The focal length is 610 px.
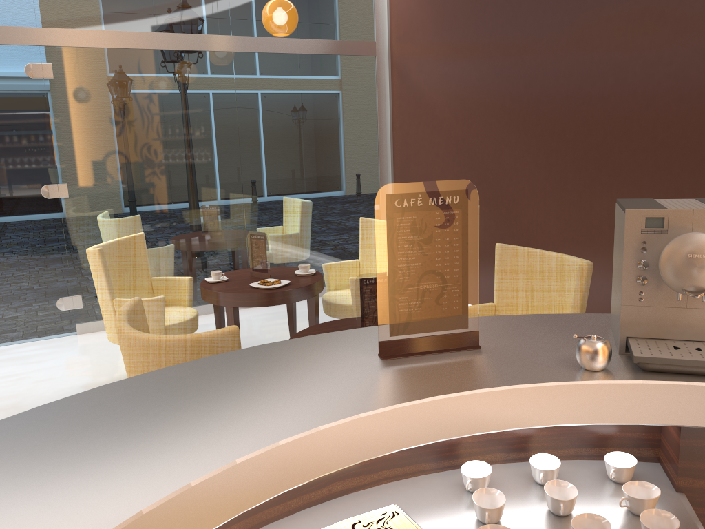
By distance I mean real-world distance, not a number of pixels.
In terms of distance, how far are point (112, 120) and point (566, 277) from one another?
13.6ft

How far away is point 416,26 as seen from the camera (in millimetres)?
5931

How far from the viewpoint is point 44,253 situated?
17.5 feet

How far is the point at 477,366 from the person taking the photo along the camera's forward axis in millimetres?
1389

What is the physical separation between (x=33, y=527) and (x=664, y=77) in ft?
12.0

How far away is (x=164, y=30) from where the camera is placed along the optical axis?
216 inches

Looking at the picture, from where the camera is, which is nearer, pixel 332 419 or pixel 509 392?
pixel 332 419

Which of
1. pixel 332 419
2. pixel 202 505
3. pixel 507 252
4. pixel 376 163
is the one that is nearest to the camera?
pixel 202 505

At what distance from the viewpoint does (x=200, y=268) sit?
19.5 feet

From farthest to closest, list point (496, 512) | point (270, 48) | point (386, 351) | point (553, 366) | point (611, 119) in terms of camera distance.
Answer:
point (270, 48)
point (611, 119)
point (386, 351)
point (553, 366)
point (496, 512)

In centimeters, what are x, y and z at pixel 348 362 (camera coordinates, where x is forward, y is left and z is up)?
(144, 1, -23)

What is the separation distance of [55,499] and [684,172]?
3420 millimetres

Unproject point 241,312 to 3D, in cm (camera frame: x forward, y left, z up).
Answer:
(609, 110, -48)

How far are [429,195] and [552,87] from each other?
3386mm

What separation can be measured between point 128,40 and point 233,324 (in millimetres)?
2938

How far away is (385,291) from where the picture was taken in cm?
144

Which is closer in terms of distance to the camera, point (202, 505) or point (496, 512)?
point (202, 505)

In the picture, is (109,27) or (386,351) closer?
(386,351)

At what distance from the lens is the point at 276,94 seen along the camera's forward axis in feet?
19.8

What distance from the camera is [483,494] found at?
131 centimetres

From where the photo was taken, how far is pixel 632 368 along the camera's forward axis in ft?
4.40

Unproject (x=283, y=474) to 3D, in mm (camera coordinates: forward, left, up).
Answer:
(1081, 123, -372)

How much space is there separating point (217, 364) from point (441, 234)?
0.62 m
